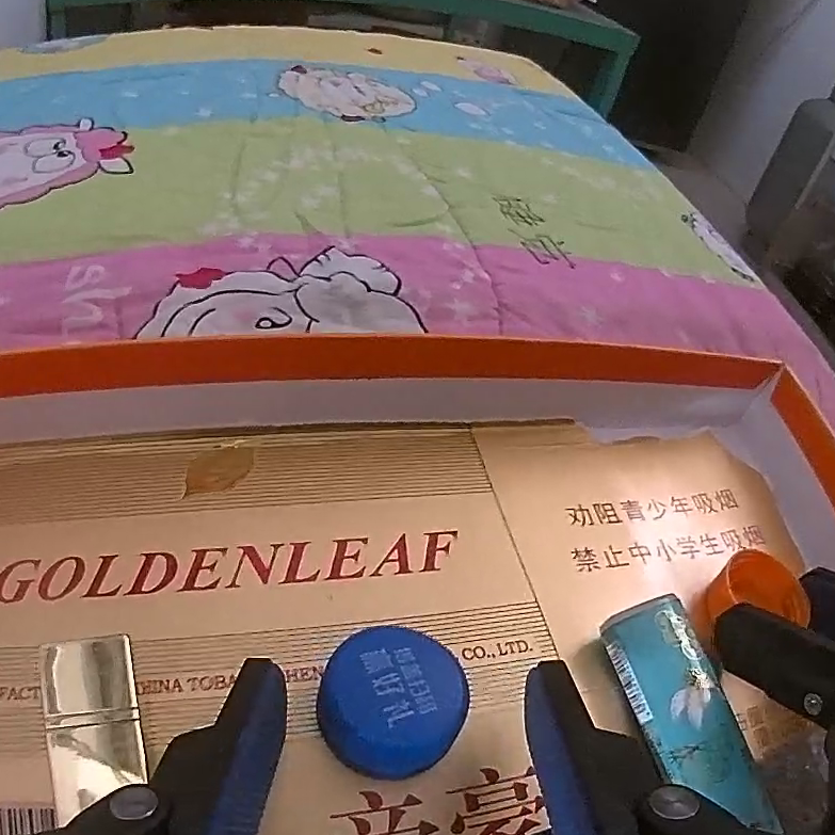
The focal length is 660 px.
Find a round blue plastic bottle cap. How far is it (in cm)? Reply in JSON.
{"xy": [396, 696], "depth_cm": 12.3}
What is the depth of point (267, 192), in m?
0.257
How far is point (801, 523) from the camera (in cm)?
19.6
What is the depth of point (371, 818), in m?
0.120
